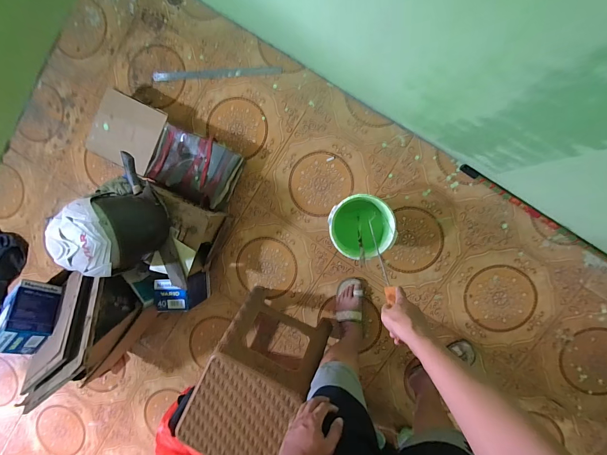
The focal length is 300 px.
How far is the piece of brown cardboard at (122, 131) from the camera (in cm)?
112.1
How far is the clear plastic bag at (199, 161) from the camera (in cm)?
115.4
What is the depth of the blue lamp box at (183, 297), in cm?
115.4
